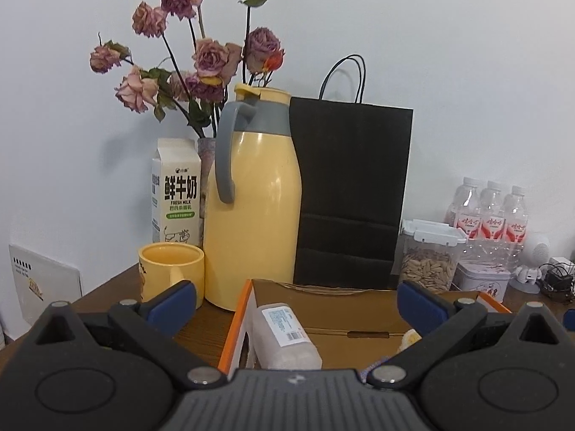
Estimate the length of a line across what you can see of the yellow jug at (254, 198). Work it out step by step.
Actual size ≈ 13.0 cm
Opposite edges: (207, 194), (300, 202)
Size in the image = √((300 - 207)² + (202 - 194)²) = 93 px
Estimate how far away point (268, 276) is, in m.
0.429
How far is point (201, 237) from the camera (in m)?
0.545
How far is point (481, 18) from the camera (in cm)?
53.7
